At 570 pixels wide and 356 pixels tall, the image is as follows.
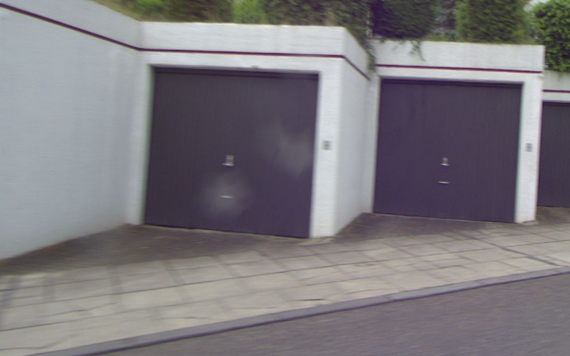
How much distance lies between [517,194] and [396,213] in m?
2.02

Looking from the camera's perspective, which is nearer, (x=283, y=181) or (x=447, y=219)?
(x=283, y=181)

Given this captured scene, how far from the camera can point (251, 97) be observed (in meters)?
7.38

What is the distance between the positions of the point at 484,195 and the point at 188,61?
5.09 meters

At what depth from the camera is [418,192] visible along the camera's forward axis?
8.97 m

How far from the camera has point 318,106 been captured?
700cm

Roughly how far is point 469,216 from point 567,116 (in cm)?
381

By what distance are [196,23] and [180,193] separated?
227 cm

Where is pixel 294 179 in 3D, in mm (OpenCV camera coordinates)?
(140, 22, 7288)

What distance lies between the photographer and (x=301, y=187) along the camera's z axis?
7.27 metres

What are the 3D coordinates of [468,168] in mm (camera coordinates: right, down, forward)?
(3059, -141, 8639)

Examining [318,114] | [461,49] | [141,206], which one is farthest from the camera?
[461,49]

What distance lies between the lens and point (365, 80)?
893cm

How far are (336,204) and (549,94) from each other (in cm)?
593

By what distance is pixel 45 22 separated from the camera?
6.24 meters

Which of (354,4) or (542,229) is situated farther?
(354,4)

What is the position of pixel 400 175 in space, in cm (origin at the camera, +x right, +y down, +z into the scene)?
(198, -3, 904)

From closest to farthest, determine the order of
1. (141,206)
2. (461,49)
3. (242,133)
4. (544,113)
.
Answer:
(242,133)
(141,206)
(461,49)
(544,113)

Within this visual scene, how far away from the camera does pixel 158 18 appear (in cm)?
763

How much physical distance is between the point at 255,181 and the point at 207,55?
1770mm

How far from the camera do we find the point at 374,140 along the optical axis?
30.0ft

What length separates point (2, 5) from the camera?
18.8ft

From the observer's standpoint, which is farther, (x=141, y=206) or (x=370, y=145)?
(x=370, y=145)
